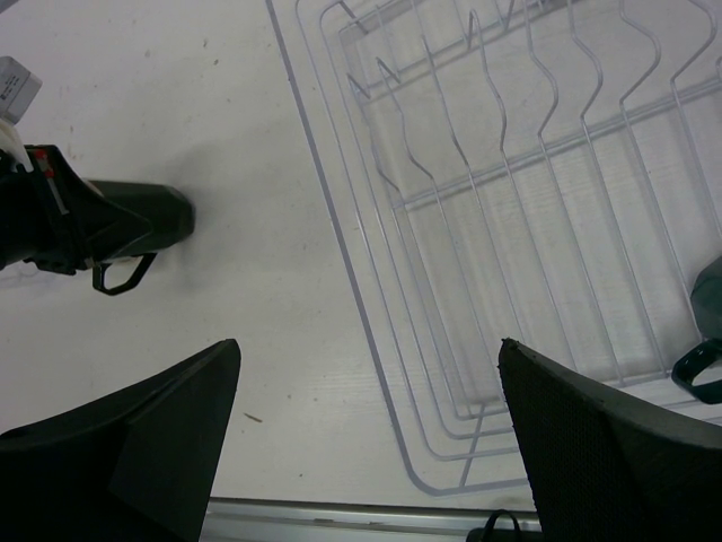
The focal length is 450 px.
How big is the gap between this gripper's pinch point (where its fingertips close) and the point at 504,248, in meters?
0.260

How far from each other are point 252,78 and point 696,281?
44.7 centimetres

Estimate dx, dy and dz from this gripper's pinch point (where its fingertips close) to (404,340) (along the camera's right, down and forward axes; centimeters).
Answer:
(3.4, 4.1, 26.9)

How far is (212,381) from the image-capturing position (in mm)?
123

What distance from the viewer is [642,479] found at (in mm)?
67

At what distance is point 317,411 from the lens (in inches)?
18.20

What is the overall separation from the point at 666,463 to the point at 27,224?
0.393m

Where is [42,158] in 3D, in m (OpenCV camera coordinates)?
(-0.235, -0.086, 0.315)

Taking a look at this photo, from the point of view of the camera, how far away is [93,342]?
0.599m

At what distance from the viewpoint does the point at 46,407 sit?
0.651 metres

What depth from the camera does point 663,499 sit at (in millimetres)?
62

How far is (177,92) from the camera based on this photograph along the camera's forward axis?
511mm

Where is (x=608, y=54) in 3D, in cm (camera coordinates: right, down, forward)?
(18.4, -17.2, 33.7)

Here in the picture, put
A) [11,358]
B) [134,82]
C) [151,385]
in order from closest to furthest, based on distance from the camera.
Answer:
[151,385], [134,82], [11,358]

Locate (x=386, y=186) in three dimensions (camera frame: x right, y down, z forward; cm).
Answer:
(1.5, -8.5, 41.6)

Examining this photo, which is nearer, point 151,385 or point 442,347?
point 151,385

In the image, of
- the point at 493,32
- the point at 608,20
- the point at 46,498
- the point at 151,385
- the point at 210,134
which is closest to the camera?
the point at 46,498

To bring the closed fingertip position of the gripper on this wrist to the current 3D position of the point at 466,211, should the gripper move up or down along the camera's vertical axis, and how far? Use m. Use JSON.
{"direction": "up", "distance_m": 0.076}

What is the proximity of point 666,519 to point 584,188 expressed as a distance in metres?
0.332

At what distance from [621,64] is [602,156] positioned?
69 millimetres

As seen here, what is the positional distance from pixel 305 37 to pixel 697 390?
0.442 meters

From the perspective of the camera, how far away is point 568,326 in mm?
361

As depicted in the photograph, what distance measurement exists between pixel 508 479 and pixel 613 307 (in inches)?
6.85

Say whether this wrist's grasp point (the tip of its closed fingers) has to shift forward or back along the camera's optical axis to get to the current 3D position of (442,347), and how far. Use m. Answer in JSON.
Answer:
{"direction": "forward", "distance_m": 0.255}

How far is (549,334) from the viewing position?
1.203 feet

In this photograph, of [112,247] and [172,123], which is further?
[172,123]

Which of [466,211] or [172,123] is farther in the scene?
[172,123]
